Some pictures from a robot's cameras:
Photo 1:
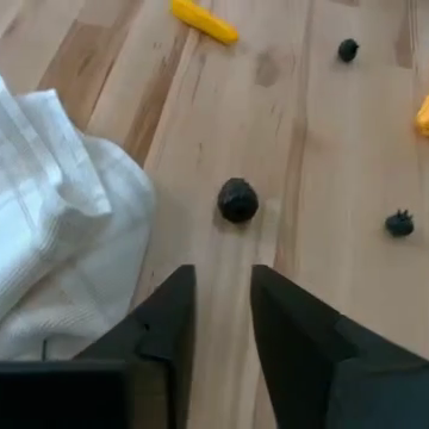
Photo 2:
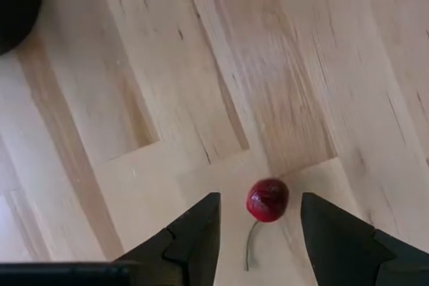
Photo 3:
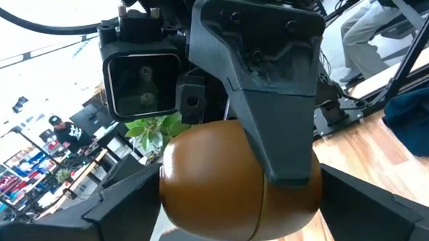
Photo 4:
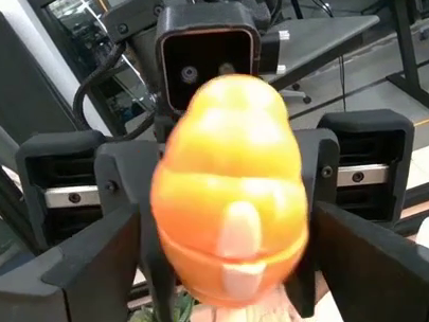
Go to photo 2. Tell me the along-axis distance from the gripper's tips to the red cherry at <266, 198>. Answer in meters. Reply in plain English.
Counting only the direction the gripper points, the red cherry at <266, 198> is ahead of the jaw tips by 0.028 meters.
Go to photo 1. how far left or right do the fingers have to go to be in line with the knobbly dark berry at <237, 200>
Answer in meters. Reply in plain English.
In the left-right direction, the knobbly dark berry at <237, 200> is displaced from the claw by 0.014 meters to the right.
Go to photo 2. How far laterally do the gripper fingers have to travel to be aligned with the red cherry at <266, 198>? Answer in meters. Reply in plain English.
Measured left/right from the fingertips, the red cherry at <266, 198> sits 0.003 meters to the right.
